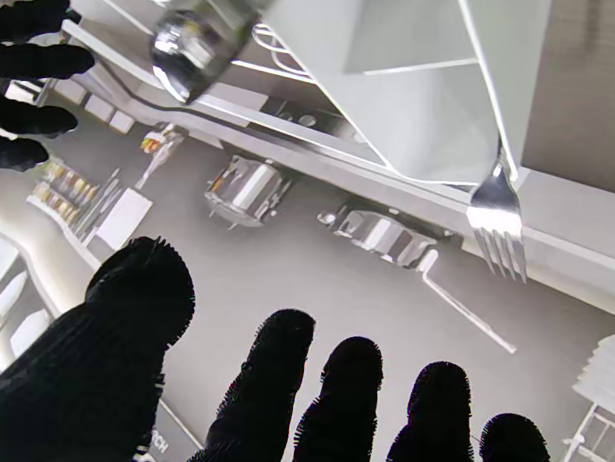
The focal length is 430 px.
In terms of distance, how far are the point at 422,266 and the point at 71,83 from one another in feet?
2.830

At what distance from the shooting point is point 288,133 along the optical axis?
62.3 cm

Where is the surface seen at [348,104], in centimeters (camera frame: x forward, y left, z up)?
(16.7, -1.5, 4.7)

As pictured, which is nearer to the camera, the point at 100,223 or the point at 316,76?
the point at 316,76

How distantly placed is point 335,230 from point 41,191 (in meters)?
0.724

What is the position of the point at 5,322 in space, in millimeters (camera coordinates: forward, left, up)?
(757, 559, -169)

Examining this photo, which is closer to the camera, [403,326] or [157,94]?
[403,326]

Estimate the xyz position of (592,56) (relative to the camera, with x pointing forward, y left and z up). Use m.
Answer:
(0.256, -0.162, 0.099)

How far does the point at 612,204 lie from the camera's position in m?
0.392

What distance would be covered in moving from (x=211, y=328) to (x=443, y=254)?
11.56 inches

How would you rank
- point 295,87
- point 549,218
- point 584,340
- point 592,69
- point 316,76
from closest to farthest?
point 316,76 < point 592,69 < point 584,340 < point 549,218 < point 295,87

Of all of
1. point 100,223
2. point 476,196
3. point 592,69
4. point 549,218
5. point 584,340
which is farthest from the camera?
point 100,223

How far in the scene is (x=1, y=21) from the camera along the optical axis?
289 millimetres

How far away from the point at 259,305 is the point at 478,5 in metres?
0.441

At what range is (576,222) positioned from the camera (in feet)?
1.310

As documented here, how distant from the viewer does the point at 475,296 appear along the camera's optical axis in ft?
1.330

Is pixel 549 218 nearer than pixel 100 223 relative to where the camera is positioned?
Yes

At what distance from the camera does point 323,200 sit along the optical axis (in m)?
0.540

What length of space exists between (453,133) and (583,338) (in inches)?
10.05

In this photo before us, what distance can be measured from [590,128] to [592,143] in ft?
0.079

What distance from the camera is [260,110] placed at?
0.685 m

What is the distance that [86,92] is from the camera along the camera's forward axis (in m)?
0.933

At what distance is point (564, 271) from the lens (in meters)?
0.382
